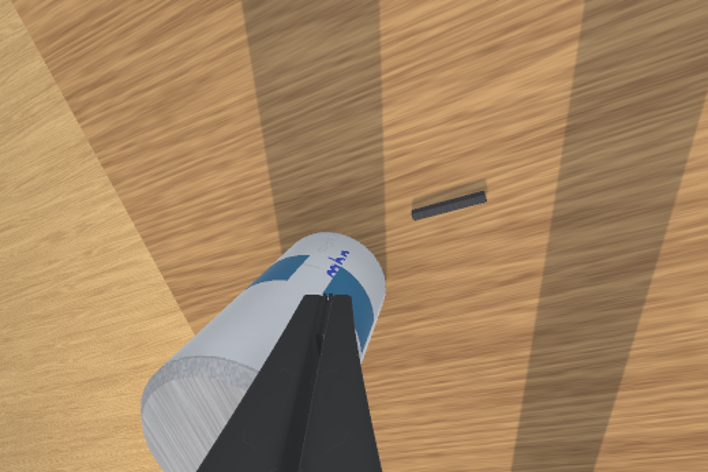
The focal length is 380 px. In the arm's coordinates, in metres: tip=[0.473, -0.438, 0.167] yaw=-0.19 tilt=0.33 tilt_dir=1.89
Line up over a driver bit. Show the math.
Driver bit: pixel (449, 205)
Where the gripper would land: (383, 218)
Gap right in the picture ≈ 0.037 m
Gap up in the picture ≈ 0.011 m
Picture right, in the arm's axes = (cos(yaw), sin(yaw)) = (cos(-0.19), sin(-0.19)) = (0.982, -0.189)
Picture up, in the arm's axes = (-sin(yaw), cos(yaw)) = (0.189, 0.982)
Move = gap right · picture right + gap up · picture up = 0.037 · (0.982, -0.189) + 0.011 · (0.189, 0.982) = (0.038, 0.004) m
New position = tip + move = (0.473, -0.438) + (0.038, 0.004) = (0.511, -0.434) m
Length of the move = √(0.038² + 0.004²) = 0.038 m
Lined up before moving (within 0.02 m)? 0.038 ≥ 0.02, so no
